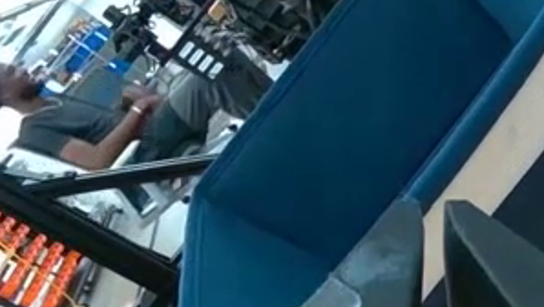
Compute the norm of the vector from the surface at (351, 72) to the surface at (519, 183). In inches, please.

9.1

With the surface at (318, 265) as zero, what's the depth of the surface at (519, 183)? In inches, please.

-9.4

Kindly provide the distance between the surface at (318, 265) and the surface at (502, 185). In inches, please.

10.0

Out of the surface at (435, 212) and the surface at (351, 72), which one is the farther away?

surface at (351, 72)

